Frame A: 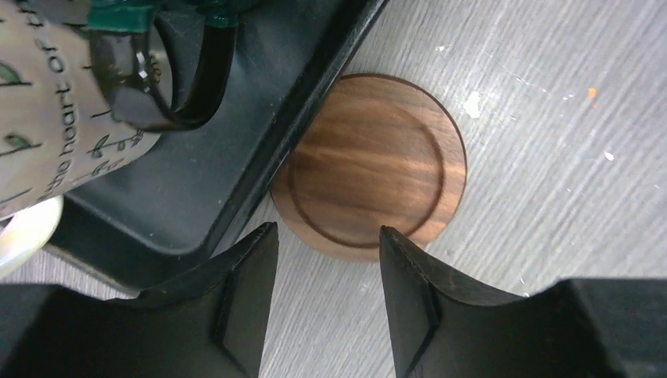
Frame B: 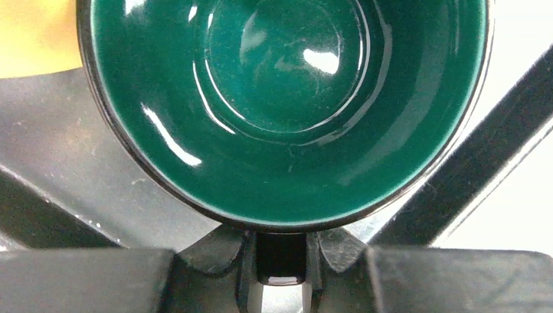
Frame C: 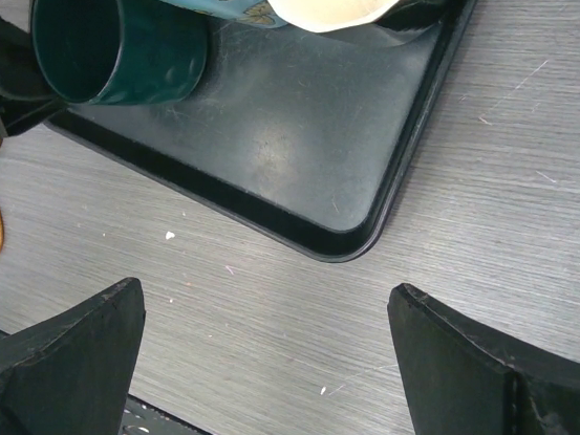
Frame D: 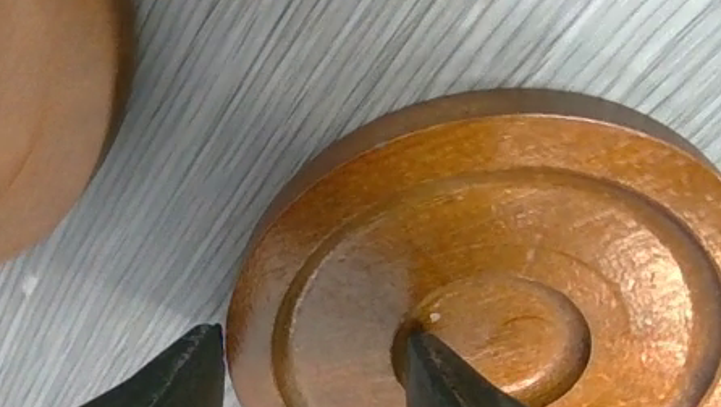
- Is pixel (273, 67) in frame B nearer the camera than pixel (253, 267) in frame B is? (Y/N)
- N.
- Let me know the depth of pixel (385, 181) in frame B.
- 9.5 centimeters.
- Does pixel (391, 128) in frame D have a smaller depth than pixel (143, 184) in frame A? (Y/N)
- Y.
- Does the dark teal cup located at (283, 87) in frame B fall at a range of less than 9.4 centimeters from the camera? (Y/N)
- N.
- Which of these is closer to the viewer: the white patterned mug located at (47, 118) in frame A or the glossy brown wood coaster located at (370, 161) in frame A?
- The white patterned mug.
